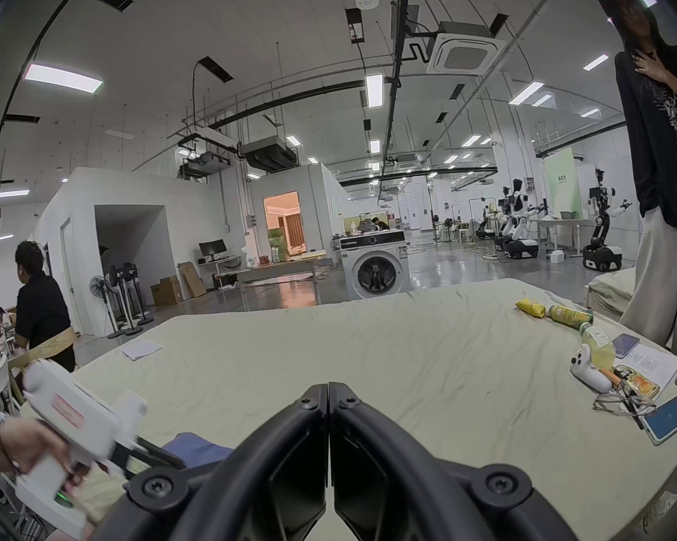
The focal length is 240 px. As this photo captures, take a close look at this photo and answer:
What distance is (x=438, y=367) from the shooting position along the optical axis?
0.506 meters

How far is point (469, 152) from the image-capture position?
7.462 m

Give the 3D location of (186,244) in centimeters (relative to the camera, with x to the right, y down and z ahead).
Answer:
(-374.4, -67.5, 527.3)

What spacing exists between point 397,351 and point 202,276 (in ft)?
20.594

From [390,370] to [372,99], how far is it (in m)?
4.977

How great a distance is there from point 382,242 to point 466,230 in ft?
21.625

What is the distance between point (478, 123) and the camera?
21.691 feet

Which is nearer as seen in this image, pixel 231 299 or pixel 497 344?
pixel 497 344

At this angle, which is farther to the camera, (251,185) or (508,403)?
(251,185)

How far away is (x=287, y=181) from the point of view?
274.54 inches

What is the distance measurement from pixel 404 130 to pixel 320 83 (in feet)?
13.219

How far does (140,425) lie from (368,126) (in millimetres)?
9917

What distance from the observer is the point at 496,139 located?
5550 millimetres

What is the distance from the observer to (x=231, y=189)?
253.83 inches

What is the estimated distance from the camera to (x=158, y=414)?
40.9 centimetres

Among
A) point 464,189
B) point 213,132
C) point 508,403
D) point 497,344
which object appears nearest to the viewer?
point 508,403

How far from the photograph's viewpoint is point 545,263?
3.273m

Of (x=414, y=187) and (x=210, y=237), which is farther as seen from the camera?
(x=414, y=187)

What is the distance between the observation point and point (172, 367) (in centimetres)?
65.4

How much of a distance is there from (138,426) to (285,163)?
707.9 centimetres

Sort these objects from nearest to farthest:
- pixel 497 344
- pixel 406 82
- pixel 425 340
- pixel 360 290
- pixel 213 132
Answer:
pixel 497 344
pixel 425 340
pixel 360 290
pixel 213 132
pixel 406 82

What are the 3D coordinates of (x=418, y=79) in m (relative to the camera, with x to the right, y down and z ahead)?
(2.439, -5.828, 5.722)

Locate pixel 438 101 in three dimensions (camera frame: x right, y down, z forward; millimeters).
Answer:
(3570, -6038, 6934)
